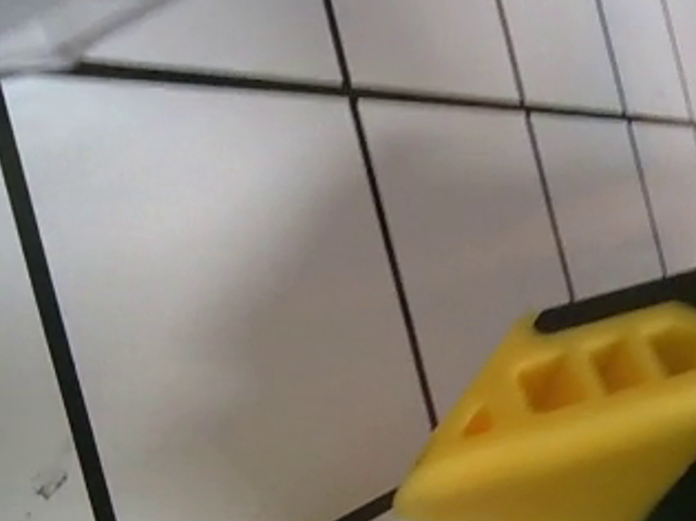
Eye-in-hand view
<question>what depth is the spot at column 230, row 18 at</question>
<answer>20.1 centimeters</answer>
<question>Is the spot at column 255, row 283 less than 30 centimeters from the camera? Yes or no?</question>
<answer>Yes</answer>
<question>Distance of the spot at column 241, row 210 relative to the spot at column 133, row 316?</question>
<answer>3.9 centimeters</answer>
